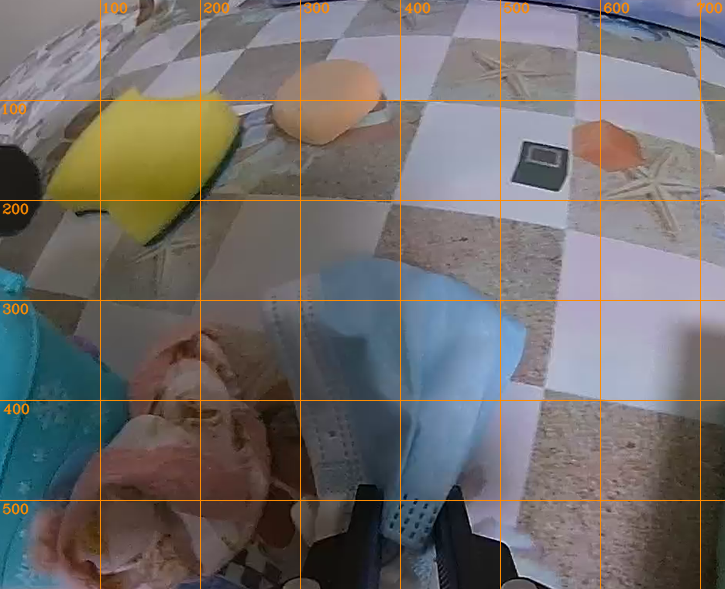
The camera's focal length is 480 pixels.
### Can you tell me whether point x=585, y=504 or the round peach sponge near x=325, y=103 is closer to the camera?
point x=585, y=504

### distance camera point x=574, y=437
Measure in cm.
12.6

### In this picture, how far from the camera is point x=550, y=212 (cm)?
16.5

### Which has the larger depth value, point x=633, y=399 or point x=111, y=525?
point x=633, y=399

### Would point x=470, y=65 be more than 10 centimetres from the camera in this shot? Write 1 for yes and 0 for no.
1

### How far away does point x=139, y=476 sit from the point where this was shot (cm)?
9.8

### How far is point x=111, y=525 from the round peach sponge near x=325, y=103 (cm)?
18.3

